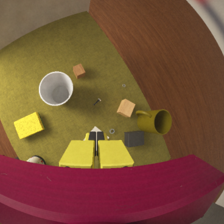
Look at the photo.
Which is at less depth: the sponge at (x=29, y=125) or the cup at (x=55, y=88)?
The sponge
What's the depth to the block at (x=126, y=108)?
Roughly 384mm
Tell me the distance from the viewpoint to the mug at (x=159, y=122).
Roughly 413mm
